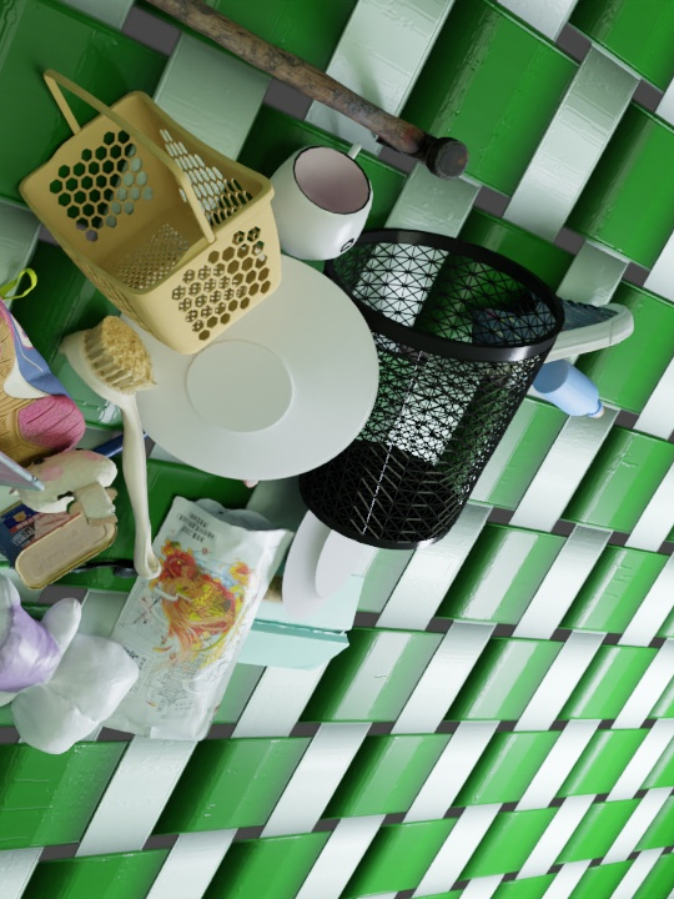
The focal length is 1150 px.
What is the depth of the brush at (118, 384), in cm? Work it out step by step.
Edges: (77, 332), (158, 574)
Actual span across the line of sight ~ 22.3 cm
Span in the image = sqrt((158 - 77)**2 + (574 - 332)**2) = 255 px
Depth = focal length * actual span / span in the image = 1150 * 22.3 / 255 = 100.6 cm
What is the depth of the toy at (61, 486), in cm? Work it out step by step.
Edges: (19, 496), (112, 496)
Actual span across the line of sight ~ 7.7 cm
Span in the image = 112 - 19 = 93 px
Depth = focal length * actual span / span in the image = 1150 * 7.7 / 93 = 95.2 cm
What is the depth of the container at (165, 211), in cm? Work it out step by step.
Edges: (43, 81), (279, 245)
Actual span across the line of sight ~ 20.7 cm
Span in the image = sqrt((279 - 43)**2 + (245 - 81)**2) = 287 px
Depth = focal length * actual span / span in the image = 1150 * 20.7 / 287 = 82.9 cm
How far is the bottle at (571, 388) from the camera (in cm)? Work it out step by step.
Edges: (537, 372), (603, 409)
Actual span across the line of sight ~ 8.9 cm
Span in the image = sqrt((603 - 537)**2 + (409 - 372)**2) = 76 px
Depth = focal length * actual span / span in the image = 1150 * 8.9 / 76 = 134.7 cm
